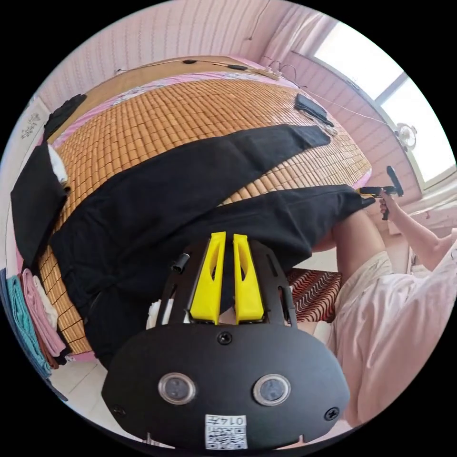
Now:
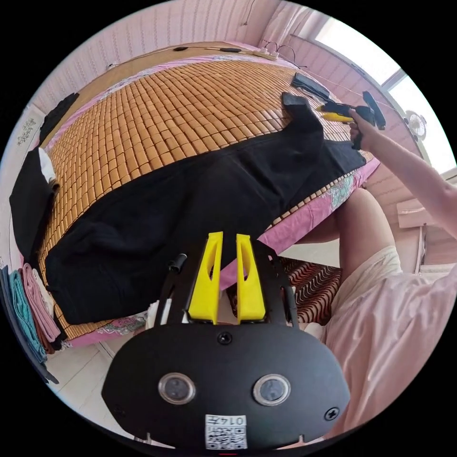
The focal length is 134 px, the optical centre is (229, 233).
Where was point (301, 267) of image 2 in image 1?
[304, 274]
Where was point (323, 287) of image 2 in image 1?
[327, 289]
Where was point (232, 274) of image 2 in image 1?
hidden
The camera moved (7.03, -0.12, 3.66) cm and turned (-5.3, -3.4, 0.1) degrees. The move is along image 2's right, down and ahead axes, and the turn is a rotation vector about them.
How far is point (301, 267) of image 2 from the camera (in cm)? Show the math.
Match in image 1: (304, 274)
Lens distortion: too large to triangulate
Estimated depth ≈ 44.4 cm
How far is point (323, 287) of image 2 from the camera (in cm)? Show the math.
Match in image 1: (327, 289)
Lens distortion: too large to triangulate
Estimated depth ≈ 29.1 cm
